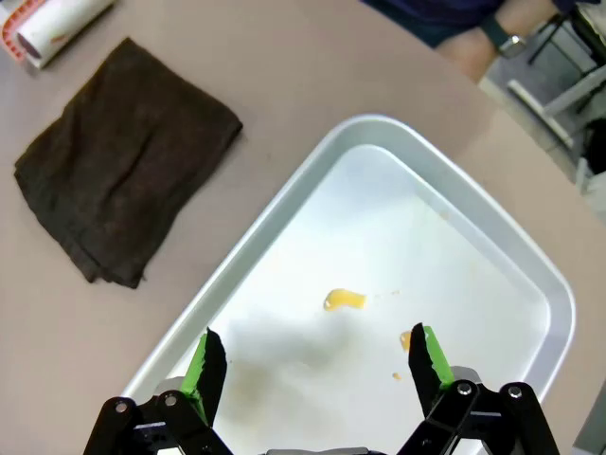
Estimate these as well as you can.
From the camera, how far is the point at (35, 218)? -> 22.8 cm.
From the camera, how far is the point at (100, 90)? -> 24.3 cm.
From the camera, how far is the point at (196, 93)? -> 25.1 cm.
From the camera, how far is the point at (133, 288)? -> 23.1 cm.
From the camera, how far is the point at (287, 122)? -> 27.0 cm.
